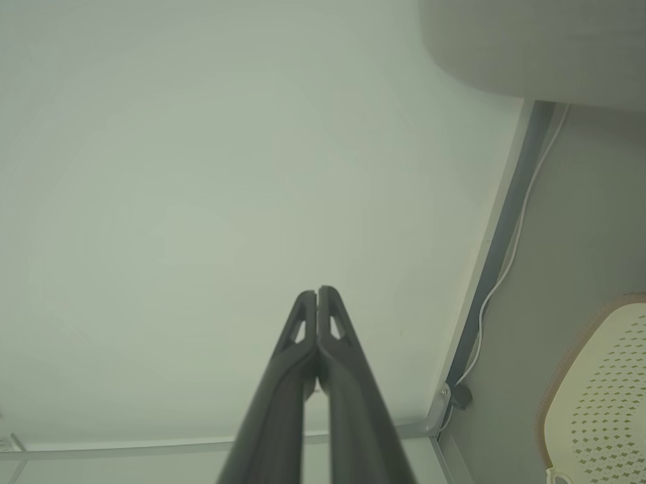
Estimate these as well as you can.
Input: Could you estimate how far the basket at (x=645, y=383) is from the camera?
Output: 41.2cm.
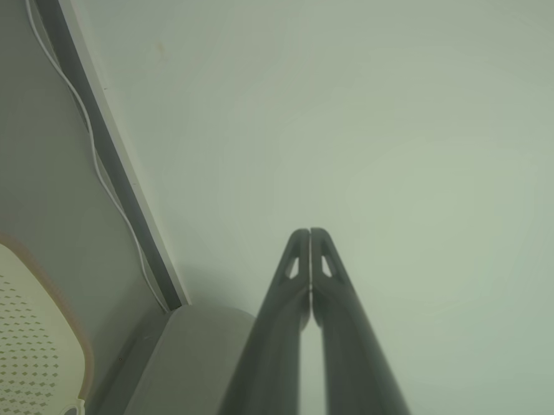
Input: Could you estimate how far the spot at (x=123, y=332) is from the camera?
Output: 75.7cm.
